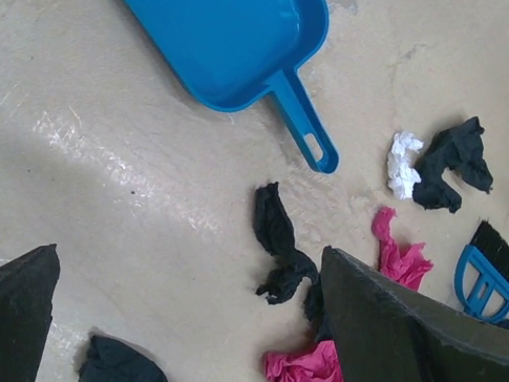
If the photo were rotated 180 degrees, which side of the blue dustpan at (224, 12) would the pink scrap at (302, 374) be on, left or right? Left
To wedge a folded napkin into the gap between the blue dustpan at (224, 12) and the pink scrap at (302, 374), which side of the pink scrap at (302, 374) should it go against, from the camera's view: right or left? Left
